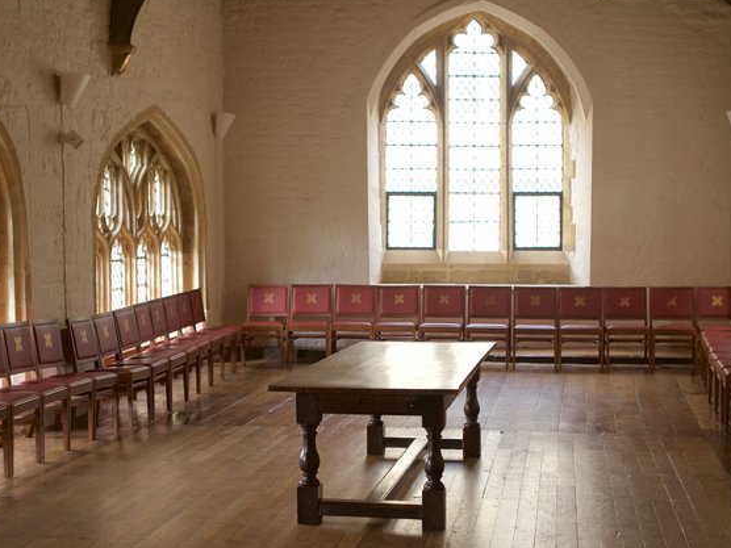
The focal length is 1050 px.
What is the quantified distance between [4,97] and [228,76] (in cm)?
500

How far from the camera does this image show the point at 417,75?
13.3 meters

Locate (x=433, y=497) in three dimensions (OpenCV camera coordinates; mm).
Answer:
(363, 1193, 5672)

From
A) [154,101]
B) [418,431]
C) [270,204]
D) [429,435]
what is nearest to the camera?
[429,435]

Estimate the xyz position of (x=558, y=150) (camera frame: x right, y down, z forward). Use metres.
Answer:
(2.45, -1.57, 13.30)

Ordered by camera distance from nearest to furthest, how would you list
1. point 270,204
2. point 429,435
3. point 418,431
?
point 429,435
point 418,431
point 270,204

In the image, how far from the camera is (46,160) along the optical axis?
8.67 meters

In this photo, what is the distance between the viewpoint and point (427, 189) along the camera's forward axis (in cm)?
1351

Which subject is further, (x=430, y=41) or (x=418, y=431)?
(x=430, y=41)

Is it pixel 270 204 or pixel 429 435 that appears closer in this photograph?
pixel 429 435

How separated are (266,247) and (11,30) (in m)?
5.29

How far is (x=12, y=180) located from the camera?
8236 millimetres

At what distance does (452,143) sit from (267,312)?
10.8 ft

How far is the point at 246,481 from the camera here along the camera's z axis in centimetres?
678

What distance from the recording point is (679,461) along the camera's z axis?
7.23 metres

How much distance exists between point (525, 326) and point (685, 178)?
262 cm

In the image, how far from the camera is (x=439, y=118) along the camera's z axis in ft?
43.8

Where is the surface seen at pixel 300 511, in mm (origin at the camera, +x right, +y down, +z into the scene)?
(-356, 1305, 5844)

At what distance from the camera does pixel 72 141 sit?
29.3 feet

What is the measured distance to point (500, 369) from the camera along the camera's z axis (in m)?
11.6

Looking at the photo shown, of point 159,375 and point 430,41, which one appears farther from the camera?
point 430,41

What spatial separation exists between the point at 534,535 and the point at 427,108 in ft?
27.9

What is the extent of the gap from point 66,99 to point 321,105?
4437 mm
